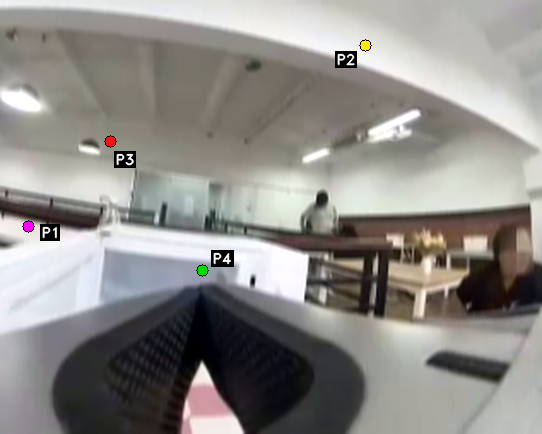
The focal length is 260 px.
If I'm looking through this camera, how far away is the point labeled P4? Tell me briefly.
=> Estimated at 0.56 m.
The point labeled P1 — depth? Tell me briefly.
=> 4.04 m from the camera.
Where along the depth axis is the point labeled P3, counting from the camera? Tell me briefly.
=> That's 4.15 m.
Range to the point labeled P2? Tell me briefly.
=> Somewhere near 1.64 m.
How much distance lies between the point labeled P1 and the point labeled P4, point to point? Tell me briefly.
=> Approximately 6.10 m.
